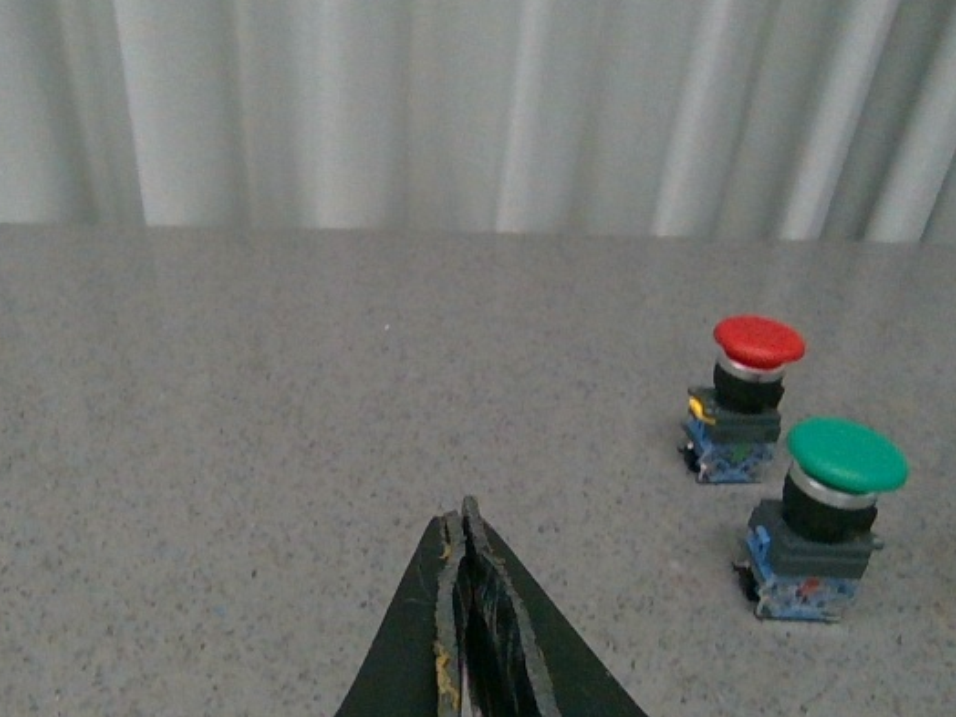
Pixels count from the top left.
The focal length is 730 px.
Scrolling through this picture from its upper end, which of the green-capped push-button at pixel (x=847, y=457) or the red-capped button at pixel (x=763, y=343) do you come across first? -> The red-capped button.
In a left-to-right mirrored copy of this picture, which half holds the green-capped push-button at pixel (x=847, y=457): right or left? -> Left.
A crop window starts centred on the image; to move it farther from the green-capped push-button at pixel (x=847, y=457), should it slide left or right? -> Left.
